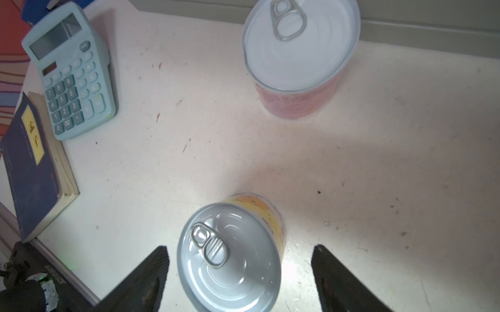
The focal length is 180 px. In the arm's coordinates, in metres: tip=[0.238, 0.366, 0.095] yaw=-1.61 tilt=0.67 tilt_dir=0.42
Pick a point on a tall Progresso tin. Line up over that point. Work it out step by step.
Tall Progresso tin: pixel (233, 236)
Spot straight below the gripper: (249, 241)
Error right in the image ≈ -0.011 m
Error up in the image ≈ 0.002 m
Image right, in the arm's axes = (cos(yaw), sin(yaw)) = (cos(-1.61), sin(-1.61)) = (-0.039, -0.999)
Image up, in the arm's axes = (-sin(yaw), cos(yaw)) = (0.999, -0.039)
Move = error right · image right + error up · image up = -0.011 · (-0.039, -0.999) + 0.002 · (0.999, -0.039) = (0.002, 0.011) m
New position = tip + move = (0.238, 0.366) + (0.002, 0.011) = (0.240, 0.377) m
Distance to move = √(0.002² + 0.011²) = 0.011 m
Already lined up (within 0.02 m)? 0.011 < 0.02, so yes
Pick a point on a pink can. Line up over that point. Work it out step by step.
Pink can: pixel (301, 37)
Spot straight below the gripper: (249, 241)
Error right in the image ≈ 0.038 m
Error up in the image ≈ 0.126 m
Image right, in the arm's axes = (cos(yaw), sin(yaw)) = (cos(-1.61), sin(-1.61)) = (-0.039, -0.999)
Image up, in the arm's axes = (-sin(yaw), cos(yaw)) = (0.999, -0.039)
Move = error right · image right + error up · image up = 0.038 · (-0.039, -0.999) + 0.126 · (0.999, -0.039) = (0.124, -0.043) m
New position = tip + move = (0.238, 0.366) + (0.124, -0.043) = (0.362, 0.323) m
Distance to move = √(0.124² + (-0.043)²) = 0.131 m
Already lined up (within 0.02 m)? 0.131 ≥ 0.02, so no
